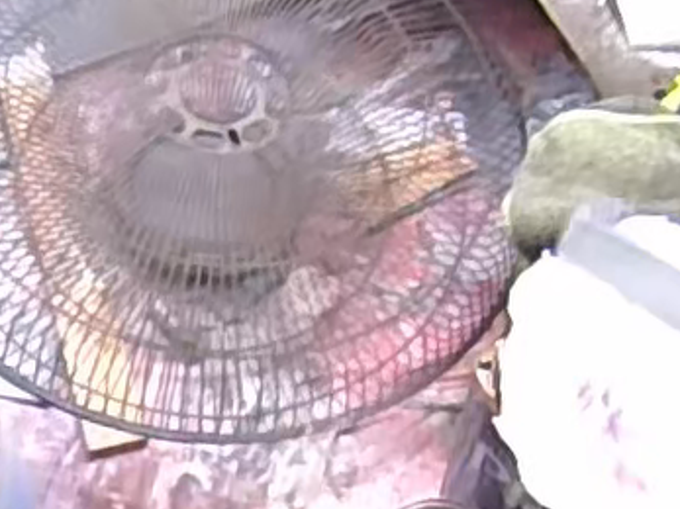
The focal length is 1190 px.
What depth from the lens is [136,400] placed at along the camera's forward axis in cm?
76.0

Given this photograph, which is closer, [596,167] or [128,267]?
[596,167]

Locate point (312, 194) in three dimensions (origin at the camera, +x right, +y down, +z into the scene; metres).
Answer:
(-0.021, -0.042, 0.851)

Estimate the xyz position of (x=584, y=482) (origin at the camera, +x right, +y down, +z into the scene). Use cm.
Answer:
(9.7, 9.2, 49.8)

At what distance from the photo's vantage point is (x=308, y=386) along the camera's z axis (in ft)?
2.57

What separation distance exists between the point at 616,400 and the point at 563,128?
0.19m

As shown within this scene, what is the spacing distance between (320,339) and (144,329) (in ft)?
0.38

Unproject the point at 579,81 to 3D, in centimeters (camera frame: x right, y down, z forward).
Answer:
(17.4, -12.9, 91.5)

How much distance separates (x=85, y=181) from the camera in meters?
0.83

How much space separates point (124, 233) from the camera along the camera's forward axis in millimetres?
801

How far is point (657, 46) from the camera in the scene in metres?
1.84

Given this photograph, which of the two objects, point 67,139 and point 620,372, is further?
point 67,139

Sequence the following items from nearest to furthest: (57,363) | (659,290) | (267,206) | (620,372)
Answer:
(659,290) < (620,372) < (57,363) < (267,206)

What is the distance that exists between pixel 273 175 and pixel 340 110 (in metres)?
0.08

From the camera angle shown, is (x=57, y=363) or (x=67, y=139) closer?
(x=57, y=363)

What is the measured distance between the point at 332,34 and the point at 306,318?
0.757ft

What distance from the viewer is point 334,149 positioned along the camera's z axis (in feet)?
2.87

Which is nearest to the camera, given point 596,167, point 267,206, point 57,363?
point 596,167

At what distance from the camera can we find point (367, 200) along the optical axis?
0.85 meters

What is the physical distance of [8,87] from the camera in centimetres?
85.4

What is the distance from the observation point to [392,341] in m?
0.81

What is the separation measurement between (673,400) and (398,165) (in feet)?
1.29

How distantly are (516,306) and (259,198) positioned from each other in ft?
1.09
